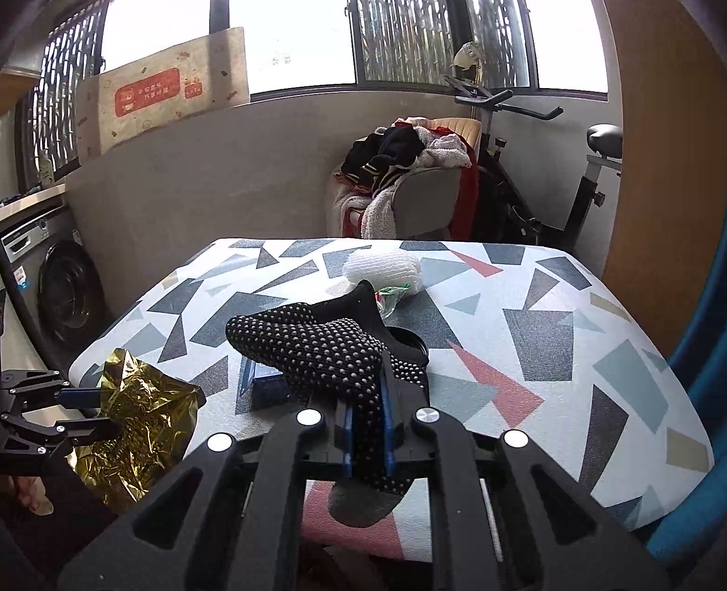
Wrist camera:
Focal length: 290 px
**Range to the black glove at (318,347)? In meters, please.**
Maybe 0.100 meters.

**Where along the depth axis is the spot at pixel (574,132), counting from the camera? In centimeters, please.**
Its depth is about 83.2 centimeters.

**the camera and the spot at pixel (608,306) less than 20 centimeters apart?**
Nope.

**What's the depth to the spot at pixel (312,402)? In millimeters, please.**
88 millimeters, roughly.

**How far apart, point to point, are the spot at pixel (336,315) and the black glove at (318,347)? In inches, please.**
approx 1.9 inches

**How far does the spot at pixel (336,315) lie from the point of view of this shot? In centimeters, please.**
Around 14.8 centimeters.

